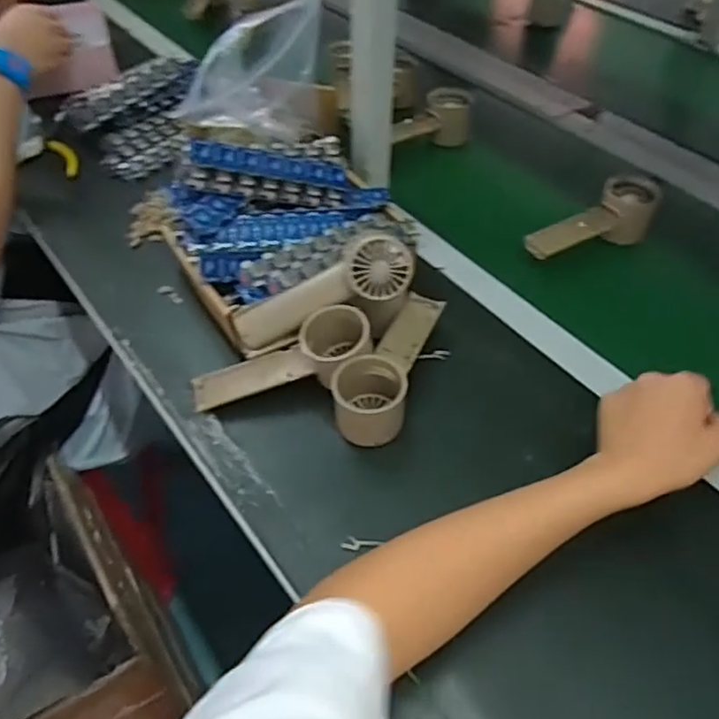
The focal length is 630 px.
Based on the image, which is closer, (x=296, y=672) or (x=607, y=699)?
(x=296, y=672)

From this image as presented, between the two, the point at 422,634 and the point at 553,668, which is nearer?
the point at 422,634

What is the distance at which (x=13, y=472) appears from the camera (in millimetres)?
746

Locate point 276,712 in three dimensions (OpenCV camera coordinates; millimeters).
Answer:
(-31, 133, 235)

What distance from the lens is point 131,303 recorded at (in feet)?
2.19

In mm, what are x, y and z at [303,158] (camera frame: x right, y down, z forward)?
(-53, -194, 613)

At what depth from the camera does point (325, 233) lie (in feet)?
1.97

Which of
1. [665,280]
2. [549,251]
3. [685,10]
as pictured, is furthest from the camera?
[685,10]

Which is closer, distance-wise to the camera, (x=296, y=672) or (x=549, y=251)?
(x=296, y=672)

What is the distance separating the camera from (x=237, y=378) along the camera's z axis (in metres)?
0.55

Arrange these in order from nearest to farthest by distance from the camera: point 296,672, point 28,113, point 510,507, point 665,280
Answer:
1. point 296,672
2. point 510,507
3. point 665,280
4. point 28,113

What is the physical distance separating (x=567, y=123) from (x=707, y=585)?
66.1 cm

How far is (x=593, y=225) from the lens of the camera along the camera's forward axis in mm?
668

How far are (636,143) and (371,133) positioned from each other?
0.41 metres

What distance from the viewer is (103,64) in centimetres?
92.9

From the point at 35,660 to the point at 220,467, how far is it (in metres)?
0.53

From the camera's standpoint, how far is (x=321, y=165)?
614 mm

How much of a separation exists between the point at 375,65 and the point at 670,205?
403mm

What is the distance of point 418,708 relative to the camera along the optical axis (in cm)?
39.1

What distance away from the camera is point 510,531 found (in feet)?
1.24

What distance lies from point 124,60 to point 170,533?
2.728ft

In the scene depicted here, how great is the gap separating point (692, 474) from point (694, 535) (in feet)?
0.32

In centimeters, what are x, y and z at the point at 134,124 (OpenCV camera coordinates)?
(-29.4, -30.9, 84.2)
